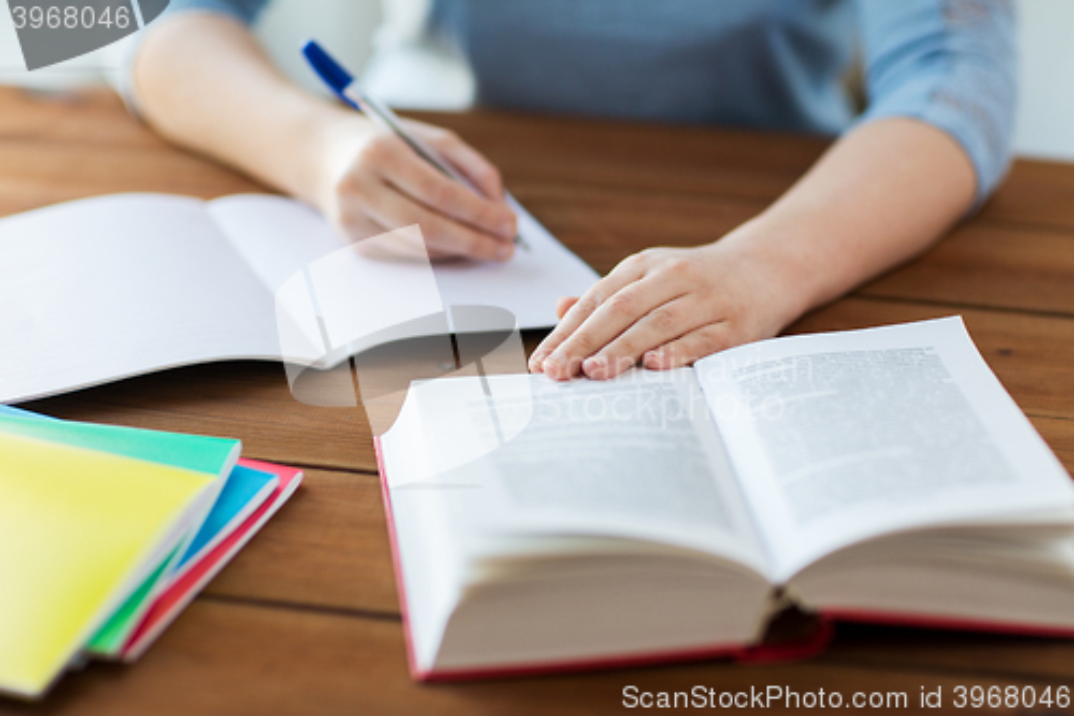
Ranking the blue pen at column 379, row 112 and the point at column 69, row 394 by distance from the camera, which comes out farther? Use a full sentence.
Out of the blue pen at column 379, row 112 and the point at column 69, row 394, the one further from the camera is the blue pen at column 379, row 112.
Ranking the point at column 198, row 39 and the point at column 987, row 519 by distance from the camera, which comes out farther? Use a full sentence.
Out of the point at column 198, row 39 and the point at column 987, row 519, the one further from the camera is the point at column 198, row 39.
The point at column 782, row 540 to the blue pen at column 379, row 112, how far? No need to be exact. Use a full sentence.
distance from the point at column 782, row 540 to the blue pen at column 379, row 112 is roughly 319mm
